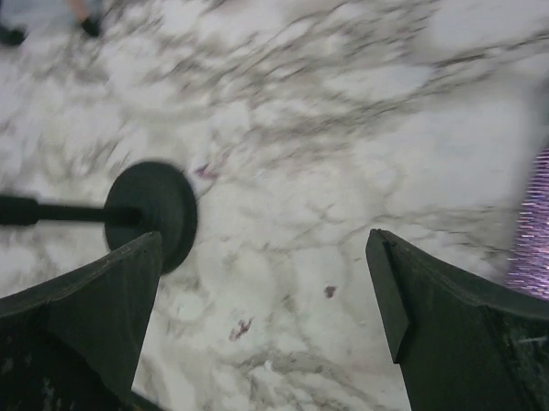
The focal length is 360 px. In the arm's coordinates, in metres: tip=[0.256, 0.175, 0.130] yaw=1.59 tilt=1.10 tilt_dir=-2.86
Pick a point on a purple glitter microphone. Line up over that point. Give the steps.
Purple glitter microphone: pixel (540, 269)
Where the gripper would land: (351, 245)
Offset right in the image ≈ 0.103 m
Offset up in the image ≈ -0.015 m
Image right, in the arm's axes = (cos(yaw), sin(yaw)) = (cos(1.59), sin(1.59)) = (-0.019, 1.000)
Image up, in the arm's axes = (-sin(yaw), cos(yaw)) = (-1.000, -0.019)
Move = offset right × image right + offset up × image up = 0.103 × (-0.019, 1.000) + (-0.015) × (-1.000, -0.019) = (0.013, 0.103) m
New position = tip + move = (0.256, 0.175) + (0.013, 0.103) = (0.269, 0.278) m
Length of the move = √(0.013² + 0.103²) = 0.104 m
Lined up already (within 0.02 m)? 0.104 ≥ 0.02, so no
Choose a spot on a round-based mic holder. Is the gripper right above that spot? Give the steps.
Round-based mic holder: pixel (151, 199)
Where the gripper would land: (351, 245)
Offset right in the image ≈ -0.179 m
Offset up in the image ≈ 0.045 m
Image right, in the arm's axes = (cos(yaw), sin(yaw)) = (cos(1.59), sin(1.59)) = (-0.019, 1.000)
Image up, in the arm's axes = (-sin(yaw), cos(yaw)) = (-1.000, -0.019)
Move = offset right × image right + offset up × image up = -0.179 × (-0.019, 1.000) + 0.045 × (-1.000, -0.019) = (-0.042, -0.180) m
New position = tip + move = (0.256, 0.175) + (-0.042, -0.180) = (0.214, -0.005) m
Length of the move = √((-0.042)² + (-0.180)²) = 0.185 m
Lined up (within 0.02 m)? 0.185 ≥ 0.02, so no
